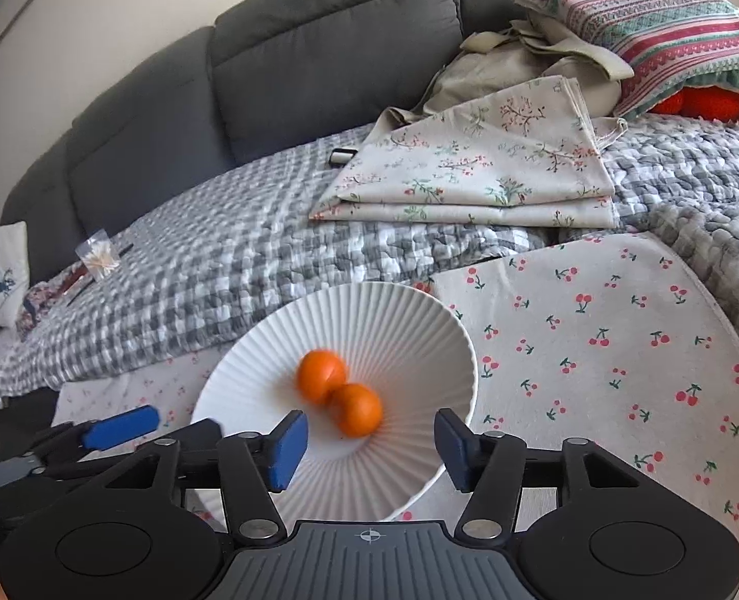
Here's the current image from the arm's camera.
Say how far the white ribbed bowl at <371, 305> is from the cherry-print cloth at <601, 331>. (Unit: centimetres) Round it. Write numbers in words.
eighteen centimetres
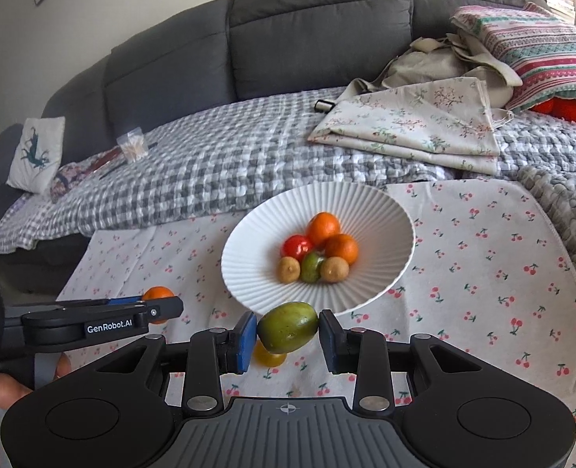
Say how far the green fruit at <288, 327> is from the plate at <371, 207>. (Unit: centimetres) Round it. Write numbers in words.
twenty-five centimetres
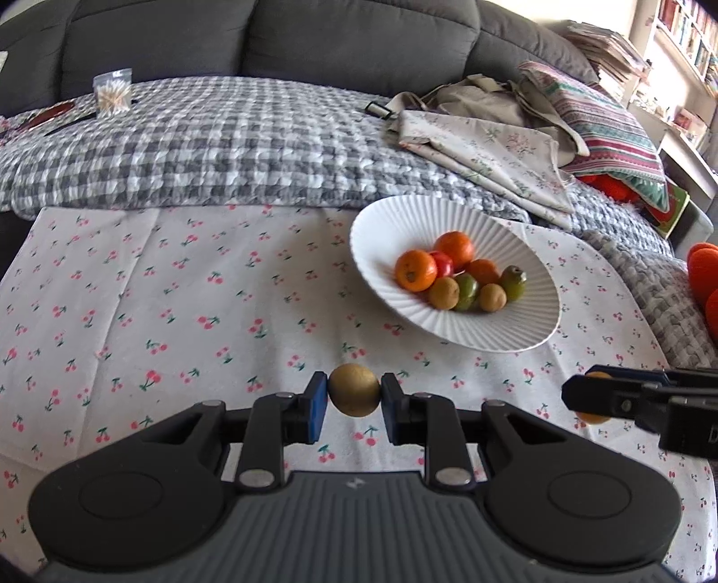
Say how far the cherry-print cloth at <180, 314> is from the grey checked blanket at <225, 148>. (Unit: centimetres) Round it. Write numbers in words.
twenty-one centimetres
